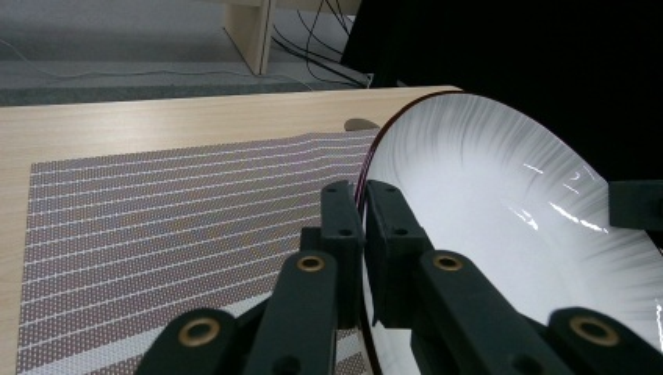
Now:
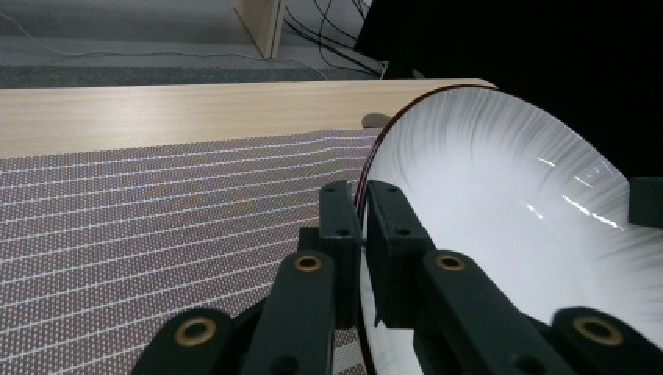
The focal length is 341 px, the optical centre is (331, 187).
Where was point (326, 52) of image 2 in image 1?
[313, 66]
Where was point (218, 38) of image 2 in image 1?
[208, 56]
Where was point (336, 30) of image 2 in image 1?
[323, 45]
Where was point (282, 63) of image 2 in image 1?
[271, 78]
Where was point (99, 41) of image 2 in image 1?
[93, 62]
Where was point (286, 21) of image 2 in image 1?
[274, 38]
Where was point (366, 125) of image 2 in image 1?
[348, 129]
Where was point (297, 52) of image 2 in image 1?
[286, 67]
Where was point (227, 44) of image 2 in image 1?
[217, 62]
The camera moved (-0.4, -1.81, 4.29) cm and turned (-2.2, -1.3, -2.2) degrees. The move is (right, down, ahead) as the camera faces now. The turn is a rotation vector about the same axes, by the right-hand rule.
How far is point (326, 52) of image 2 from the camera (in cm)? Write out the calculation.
Match in image 1: (313, 66)
Lens distortion: small
Without the rotation = (313, 66) rotated by (2.2, 1.3, 2.2) degrees = (326, 51)
Parallax in y = 51 − 52 = -1 px, too small to triangulate
Depth ≈ 175.4 cm
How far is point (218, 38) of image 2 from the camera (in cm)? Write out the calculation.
Match in image 1: (208, 56)
Lens distortion: small
Without the rotation = (208, 56) rotated by (2.2, 1.3, 2.2) degrees = (220, 37)
Parallax in x = 220 − 218 = 2 px, too small to triangulate
Depth ≈ 155.9 cm
